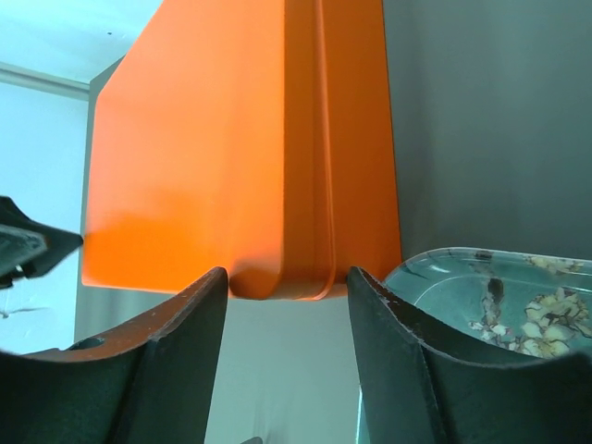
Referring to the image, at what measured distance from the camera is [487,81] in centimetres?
14.9

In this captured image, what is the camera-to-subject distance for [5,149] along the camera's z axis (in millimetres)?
689

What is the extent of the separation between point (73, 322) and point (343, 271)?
34.12 inches

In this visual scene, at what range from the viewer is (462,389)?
5.1 centimetres

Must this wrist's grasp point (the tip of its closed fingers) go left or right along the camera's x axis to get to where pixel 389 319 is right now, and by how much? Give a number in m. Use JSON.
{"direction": "right", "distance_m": 0.027}

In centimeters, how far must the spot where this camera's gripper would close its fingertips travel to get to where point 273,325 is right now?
11.4

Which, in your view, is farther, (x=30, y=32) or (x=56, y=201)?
(x=56, y=201)

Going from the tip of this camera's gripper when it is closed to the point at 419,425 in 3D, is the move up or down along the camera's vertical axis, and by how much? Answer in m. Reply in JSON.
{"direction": "down", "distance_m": 0.018}

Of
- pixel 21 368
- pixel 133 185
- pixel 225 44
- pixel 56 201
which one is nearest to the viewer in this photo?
pixel 21 368

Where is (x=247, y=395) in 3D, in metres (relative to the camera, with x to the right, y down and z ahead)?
(-0.036, 0.128, 0.270)

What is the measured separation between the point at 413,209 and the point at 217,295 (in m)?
0.100

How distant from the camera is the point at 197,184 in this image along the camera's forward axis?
180 millimetres

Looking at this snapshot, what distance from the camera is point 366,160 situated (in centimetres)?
15.9

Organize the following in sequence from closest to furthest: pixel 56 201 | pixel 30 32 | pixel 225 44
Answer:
pixel 225 44
pixel 30 32
pixel 56 201

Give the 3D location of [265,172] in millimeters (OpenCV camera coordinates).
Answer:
(-11, -20, 136)

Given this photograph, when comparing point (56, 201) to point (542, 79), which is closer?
point (542, 79)

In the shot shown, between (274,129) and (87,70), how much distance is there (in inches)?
26.38

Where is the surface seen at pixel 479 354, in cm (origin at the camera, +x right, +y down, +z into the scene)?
(3.4, 2.4, 6.6)

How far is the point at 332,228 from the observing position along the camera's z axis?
0.137m

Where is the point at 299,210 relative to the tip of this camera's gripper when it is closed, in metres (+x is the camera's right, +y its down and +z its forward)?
(0.005, -0.025, -0.019)

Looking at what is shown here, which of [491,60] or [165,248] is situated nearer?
[491,60]

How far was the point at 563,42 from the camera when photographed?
0.426 feet

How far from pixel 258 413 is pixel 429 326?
8.38 inches

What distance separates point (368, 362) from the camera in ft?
0.361

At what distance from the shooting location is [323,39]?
14.8 cm

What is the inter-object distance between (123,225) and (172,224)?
9.5cm

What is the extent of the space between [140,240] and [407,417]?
20.8 cm
